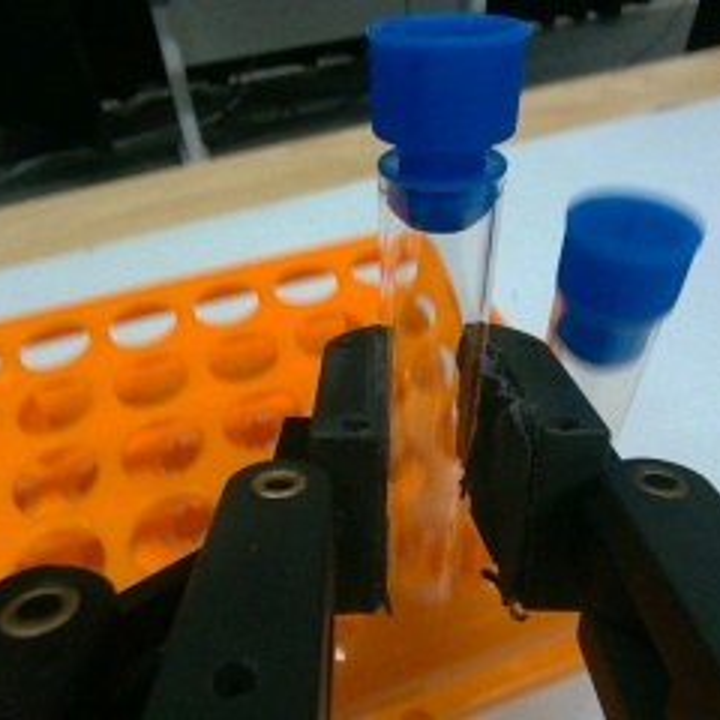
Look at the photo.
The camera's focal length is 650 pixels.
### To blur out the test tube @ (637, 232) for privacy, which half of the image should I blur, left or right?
Right

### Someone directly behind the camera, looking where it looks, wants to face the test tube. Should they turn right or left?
Right

